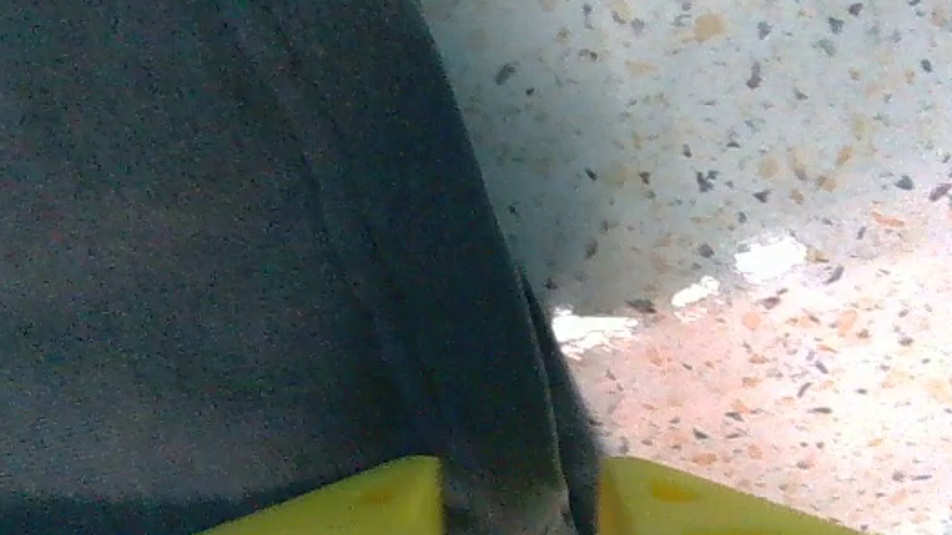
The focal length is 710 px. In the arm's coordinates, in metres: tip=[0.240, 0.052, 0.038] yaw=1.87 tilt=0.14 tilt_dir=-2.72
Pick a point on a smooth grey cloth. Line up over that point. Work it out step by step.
Smooth grey cloth: at (227, 285)
Going straight down, the gripper lands at: (522, 426)
Gap right in the picture ≈ -0.044 m
Gap up in the picture ≈ 0.021 m
Picture right, in the arm's axes = (cos(yaw), sin(yaw)) = (cos(1.87), sin(1.87)) = (-0.295, 0.956)
Picture up, in the arm's axes = (-sin(yaw), cos(yaw)) = (-0.956, -0.295)
Move = gap right × picture right + gap up × picture up = -0.044 × (-0.295, 0.956) + 0.021 × (-0.956, -0.295) = (-0.007, -0.048) m
New position = tip + move = (0.240, 0.052) + (-0.007, -0.048) = (0.233, 0.004) m
Distance to move = √((-0.007)² + (-0.048)²) = 0.049 m
Lined up to begin with (within 0.02 m)? 0.049 ≥ 0.02, so no
